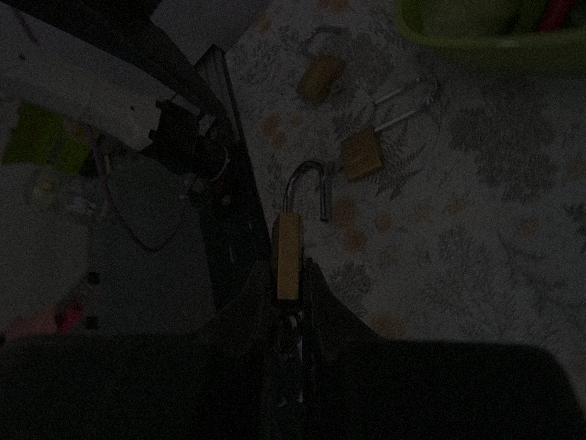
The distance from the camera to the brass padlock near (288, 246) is 12.4 centimeters.
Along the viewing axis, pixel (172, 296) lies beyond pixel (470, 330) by 30.9 centimeters.
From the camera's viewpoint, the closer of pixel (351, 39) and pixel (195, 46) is pixel (351, 39).
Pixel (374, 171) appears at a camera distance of 40.8 centimeters.
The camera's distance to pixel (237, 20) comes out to 71.7 centimeters.
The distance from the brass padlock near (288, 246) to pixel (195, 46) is 75.3 centimeters.
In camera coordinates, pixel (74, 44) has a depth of 66.7 centimeters.
